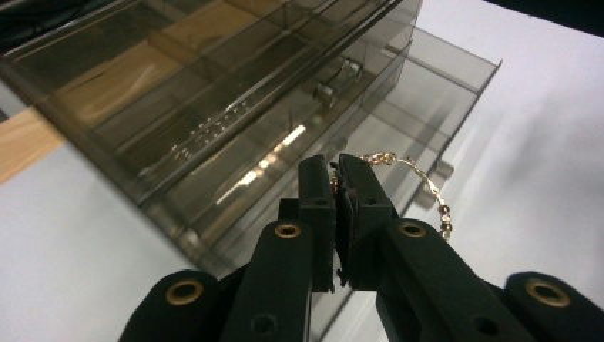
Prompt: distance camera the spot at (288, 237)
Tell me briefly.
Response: 2.9in.

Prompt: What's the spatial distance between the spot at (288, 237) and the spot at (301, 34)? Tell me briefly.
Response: About 7.0in, straight-line.

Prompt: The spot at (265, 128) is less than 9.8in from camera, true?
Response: yes

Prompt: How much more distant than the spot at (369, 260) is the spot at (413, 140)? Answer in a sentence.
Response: I'd say 6.9in.

